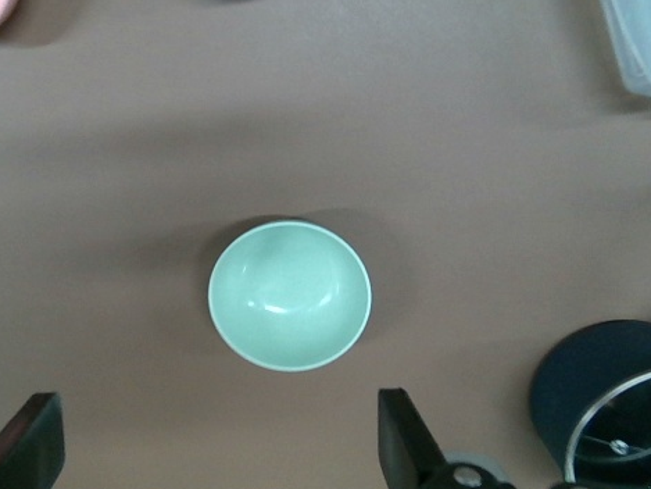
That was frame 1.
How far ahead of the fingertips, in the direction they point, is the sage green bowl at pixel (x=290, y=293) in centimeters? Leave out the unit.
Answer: 32.1
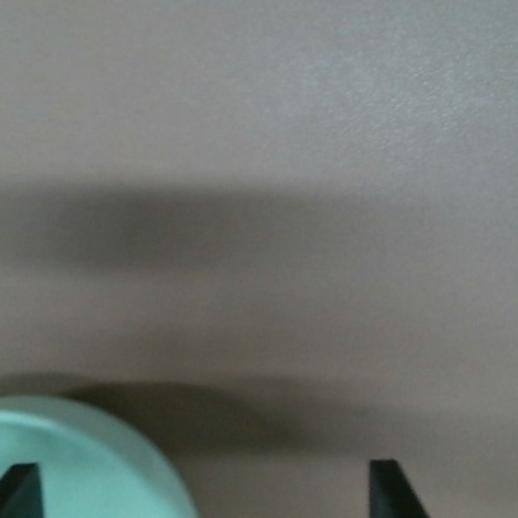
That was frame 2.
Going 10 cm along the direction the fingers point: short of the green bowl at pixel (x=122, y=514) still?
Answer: No
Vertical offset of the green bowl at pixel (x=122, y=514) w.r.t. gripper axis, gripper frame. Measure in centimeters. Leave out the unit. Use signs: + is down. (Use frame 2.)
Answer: 4.5
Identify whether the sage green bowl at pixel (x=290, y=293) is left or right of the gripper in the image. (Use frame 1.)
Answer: right
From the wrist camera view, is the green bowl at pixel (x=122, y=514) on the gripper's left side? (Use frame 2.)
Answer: Yes
